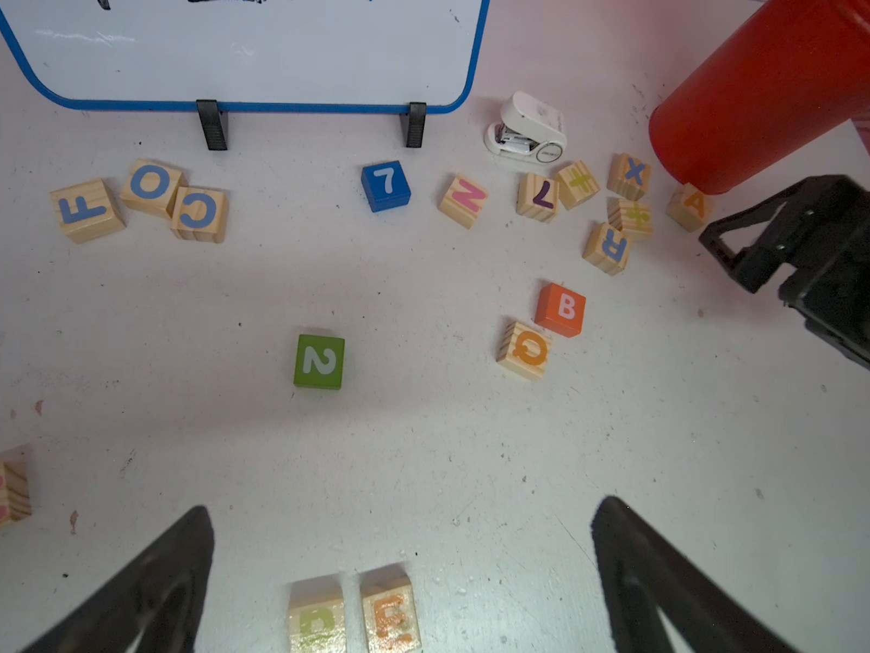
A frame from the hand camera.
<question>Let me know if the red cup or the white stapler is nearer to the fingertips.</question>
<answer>The white stapler</answer>
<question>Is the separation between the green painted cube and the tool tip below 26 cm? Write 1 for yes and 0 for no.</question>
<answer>1</answer>
